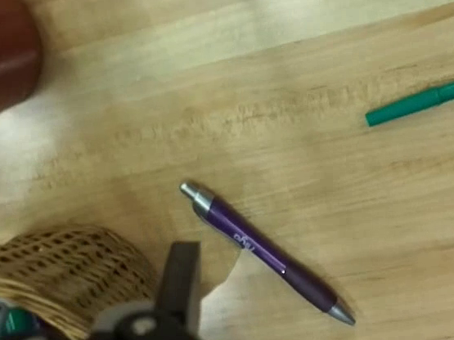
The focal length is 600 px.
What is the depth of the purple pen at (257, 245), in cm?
36.9
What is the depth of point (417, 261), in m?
0.361
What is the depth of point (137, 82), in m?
0.342
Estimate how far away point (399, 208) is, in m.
0.349
